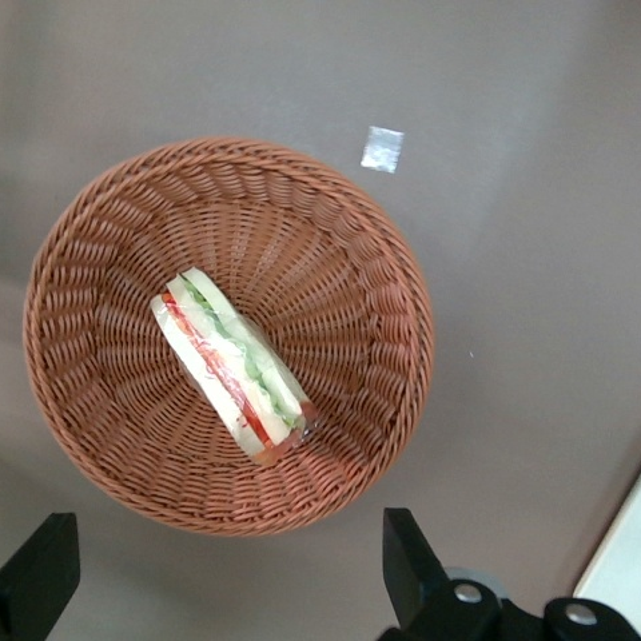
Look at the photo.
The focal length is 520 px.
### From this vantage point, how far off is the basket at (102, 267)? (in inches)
15.7 inches or so.

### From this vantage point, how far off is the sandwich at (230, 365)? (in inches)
13.2 inches or so.

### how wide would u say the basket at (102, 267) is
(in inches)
I'd put it at 11.4 inches.

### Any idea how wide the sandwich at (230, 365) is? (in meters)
Probably around 0.053 meters.

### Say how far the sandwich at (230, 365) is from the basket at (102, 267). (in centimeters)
Just about 14.1 centimeters.

